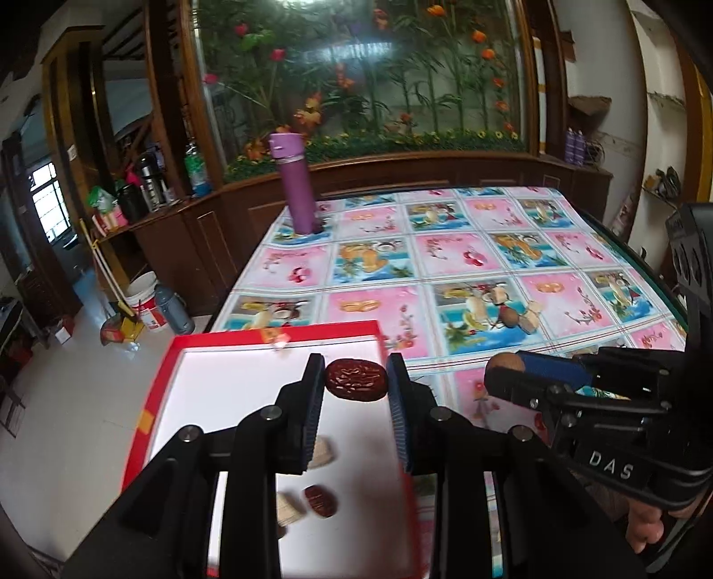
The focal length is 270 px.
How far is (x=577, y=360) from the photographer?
0.390ft

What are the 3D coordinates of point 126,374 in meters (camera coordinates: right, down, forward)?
(-1.438, 0.515, 1.238)

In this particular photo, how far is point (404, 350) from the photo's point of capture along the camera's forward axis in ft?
0.96

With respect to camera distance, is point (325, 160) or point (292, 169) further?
point (325, 160)

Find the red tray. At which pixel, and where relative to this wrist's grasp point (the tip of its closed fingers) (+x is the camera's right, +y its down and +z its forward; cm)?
[156,383], offset (-22.1, 6.7, 10.8)

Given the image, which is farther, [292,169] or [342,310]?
[292,169]

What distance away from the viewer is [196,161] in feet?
3.71

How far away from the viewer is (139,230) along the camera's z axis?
47.31 inches

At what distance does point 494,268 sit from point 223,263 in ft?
4.81

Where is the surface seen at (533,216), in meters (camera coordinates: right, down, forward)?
(0.416, -0.178, 0.514)

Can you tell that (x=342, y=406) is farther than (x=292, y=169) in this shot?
No

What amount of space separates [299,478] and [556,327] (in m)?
0.33

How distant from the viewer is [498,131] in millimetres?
1150

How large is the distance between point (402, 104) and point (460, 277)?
3.879ft

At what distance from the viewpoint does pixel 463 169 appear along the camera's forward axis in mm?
1222

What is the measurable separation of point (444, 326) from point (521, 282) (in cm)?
15.3

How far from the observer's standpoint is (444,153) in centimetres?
118.5

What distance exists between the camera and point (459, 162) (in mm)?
1200
